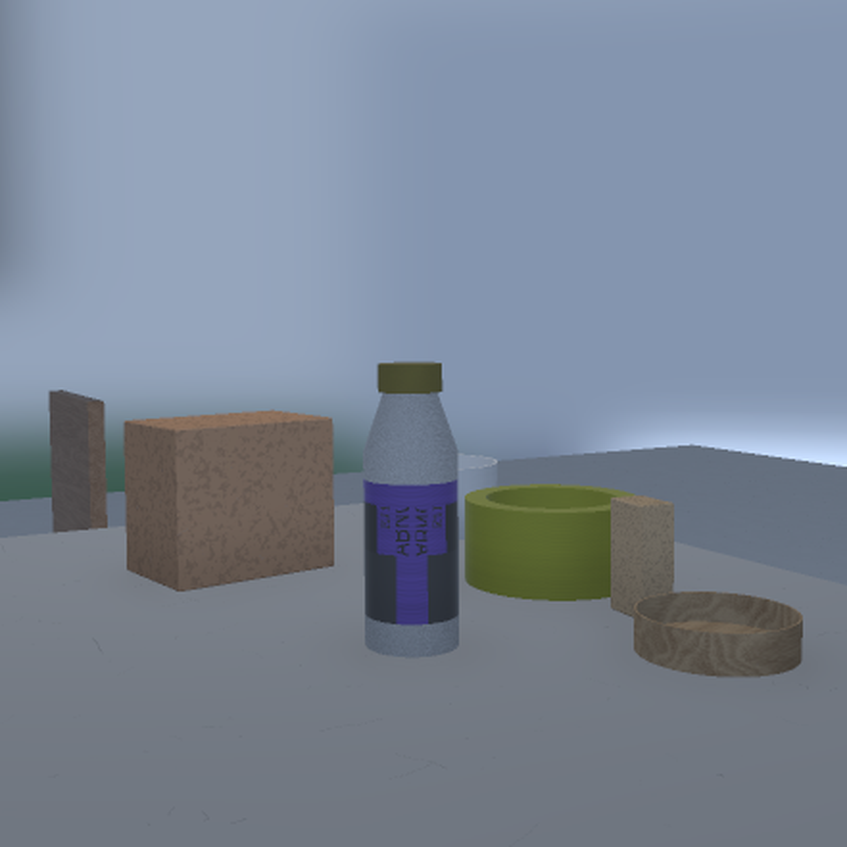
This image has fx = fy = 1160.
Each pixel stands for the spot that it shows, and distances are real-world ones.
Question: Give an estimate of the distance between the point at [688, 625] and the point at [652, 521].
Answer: around 5 centimetres

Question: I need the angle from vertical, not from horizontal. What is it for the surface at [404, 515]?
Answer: around 0°

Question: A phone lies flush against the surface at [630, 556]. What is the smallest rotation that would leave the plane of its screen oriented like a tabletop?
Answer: around 90°

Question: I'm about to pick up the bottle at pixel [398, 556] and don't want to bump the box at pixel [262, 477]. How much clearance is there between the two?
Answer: around 14 centimetres

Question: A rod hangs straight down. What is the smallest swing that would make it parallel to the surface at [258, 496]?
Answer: around 0°

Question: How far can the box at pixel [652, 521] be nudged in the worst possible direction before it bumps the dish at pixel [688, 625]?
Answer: around 2 centimetres

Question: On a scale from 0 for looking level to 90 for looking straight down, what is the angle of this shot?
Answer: around 6°

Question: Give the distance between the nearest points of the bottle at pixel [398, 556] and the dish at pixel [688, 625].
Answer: around 8 centimetres

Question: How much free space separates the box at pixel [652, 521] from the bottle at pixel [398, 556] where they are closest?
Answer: around 10 centimetres

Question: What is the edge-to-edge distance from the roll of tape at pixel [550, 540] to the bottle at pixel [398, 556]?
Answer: around 8 centimetres

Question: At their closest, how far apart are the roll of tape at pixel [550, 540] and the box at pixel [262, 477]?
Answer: around 8 centimetres

